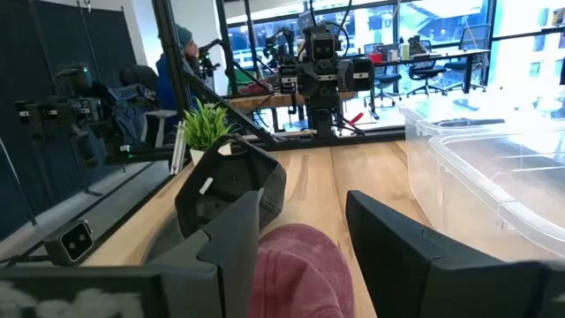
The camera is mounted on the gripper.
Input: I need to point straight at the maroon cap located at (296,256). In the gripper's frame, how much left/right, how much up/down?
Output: 2 millimetres to the right; 109 millimetres down.
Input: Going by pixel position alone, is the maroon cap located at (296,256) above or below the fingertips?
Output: Below.
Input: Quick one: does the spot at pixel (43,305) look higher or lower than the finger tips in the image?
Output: Lower.
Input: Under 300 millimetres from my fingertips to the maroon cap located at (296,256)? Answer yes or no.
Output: Yes.
